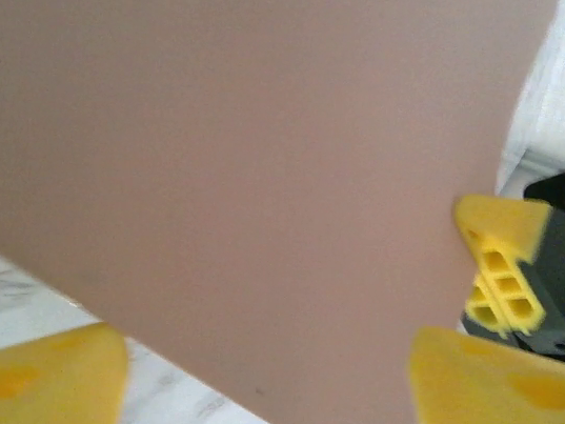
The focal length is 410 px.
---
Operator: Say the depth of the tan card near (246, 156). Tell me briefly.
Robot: Depth: 119 mm.
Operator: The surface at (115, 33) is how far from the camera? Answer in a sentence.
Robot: That's 91 mm.
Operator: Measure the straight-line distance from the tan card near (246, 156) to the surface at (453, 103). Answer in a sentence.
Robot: It's about 123 mm.
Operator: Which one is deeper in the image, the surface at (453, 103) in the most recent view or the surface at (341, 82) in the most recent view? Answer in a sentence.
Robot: The surface at (453, 103) in the most recent view lies farther out.
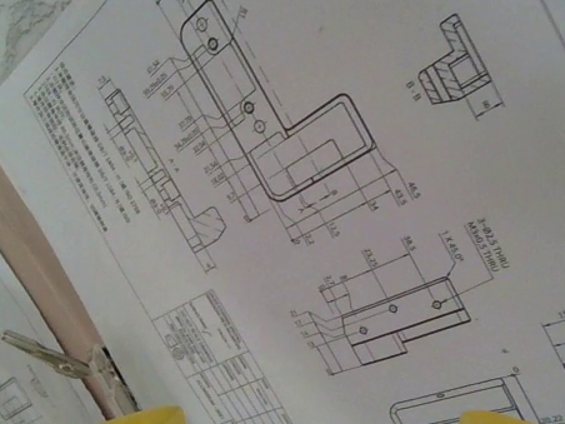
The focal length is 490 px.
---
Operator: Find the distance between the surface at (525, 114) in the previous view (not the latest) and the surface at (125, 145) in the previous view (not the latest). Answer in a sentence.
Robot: It's about 618 mm.
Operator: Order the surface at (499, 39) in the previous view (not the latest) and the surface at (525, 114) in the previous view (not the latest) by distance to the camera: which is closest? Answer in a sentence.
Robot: The surface at (499, 39) in the previous view (not the latest) sits closer.
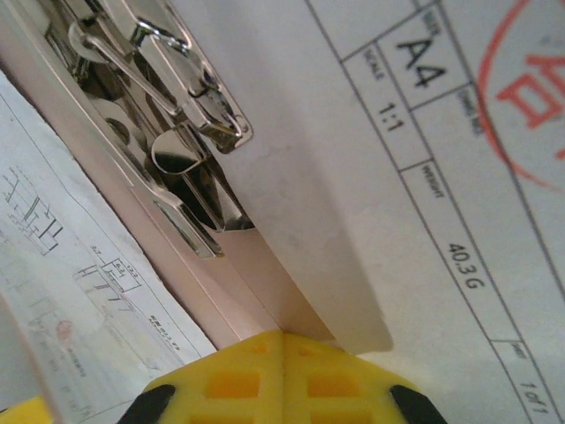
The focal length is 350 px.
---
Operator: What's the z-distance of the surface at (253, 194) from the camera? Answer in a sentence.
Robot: I'd estimate 66 mm.
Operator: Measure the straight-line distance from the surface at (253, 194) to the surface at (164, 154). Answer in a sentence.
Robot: The distance is about 21 mm.
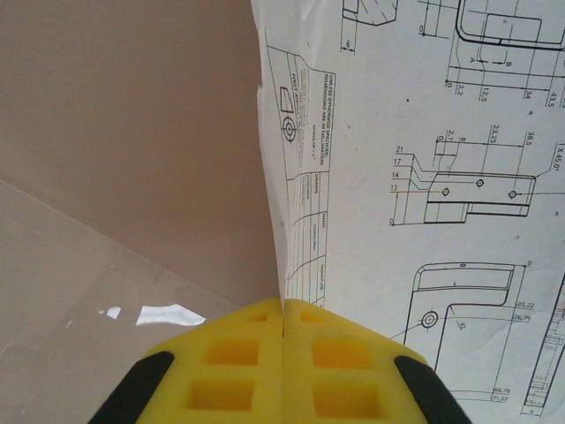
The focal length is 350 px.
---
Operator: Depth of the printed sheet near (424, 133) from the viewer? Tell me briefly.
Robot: About 130 mm.
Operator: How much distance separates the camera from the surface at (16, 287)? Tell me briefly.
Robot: Estimated at 113 mm.
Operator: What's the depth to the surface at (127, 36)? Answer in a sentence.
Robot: That's 102 mm.
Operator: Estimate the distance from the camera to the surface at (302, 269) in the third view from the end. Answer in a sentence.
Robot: The camera is 168 mm from the surface at (302, 269) in the third view from the end.
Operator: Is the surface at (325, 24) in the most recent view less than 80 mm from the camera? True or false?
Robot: False.
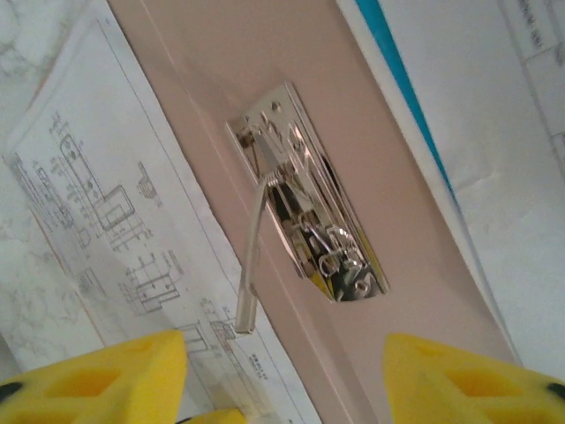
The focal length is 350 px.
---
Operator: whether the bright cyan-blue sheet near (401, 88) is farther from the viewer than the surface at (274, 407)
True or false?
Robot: False.
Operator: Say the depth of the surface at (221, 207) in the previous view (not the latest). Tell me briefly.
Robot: Looks like 121 mm.
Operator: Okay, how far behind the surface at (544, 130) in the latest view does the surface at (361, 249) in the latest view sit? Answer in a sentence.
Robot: Depth difference is 45 mm.
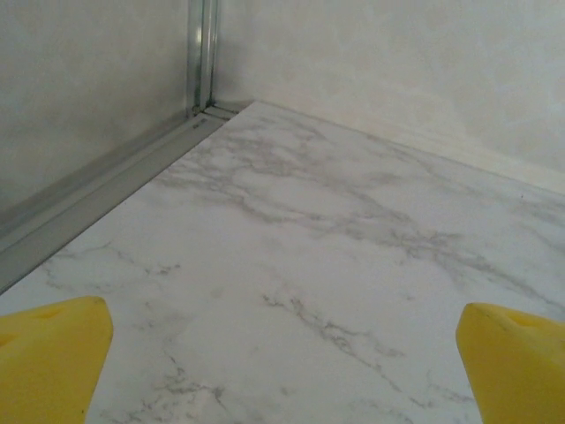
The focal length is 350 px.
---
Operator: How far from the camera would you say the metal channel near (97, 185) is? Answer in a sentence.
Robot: I'd estimate 313 mm.
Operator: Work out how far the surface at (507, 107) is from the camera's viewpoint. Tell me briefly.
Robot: Roughly 408 mm from the viewpoint.
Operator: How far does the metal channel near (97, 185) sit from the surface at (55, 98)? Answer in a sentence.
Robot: That's roughly 81 mm.
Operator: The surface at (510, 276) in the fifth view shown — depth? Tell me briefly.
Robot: 124 mm from the camera.
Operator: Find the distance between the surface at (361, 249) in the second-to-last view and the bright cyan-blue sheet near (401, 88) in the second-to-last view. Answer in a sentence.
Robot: I get 67 mm.
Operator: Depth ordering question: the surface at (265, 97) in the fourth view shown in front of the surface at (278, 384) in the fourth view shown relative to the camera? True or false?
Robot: False.
